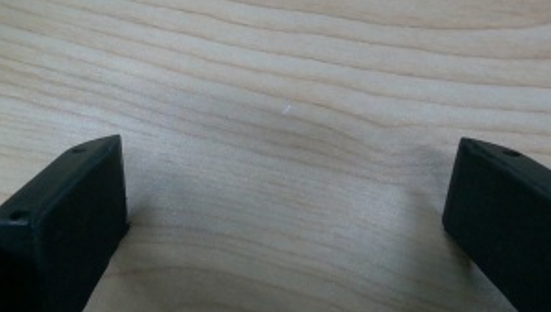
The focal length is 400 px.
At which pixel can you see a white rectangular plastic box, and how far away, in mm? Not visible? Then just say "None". None
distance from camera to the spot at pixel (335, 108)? about 118 millimetres
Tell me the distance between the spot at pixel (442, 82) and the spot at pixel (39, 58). about 125 millimetres
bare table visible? yes
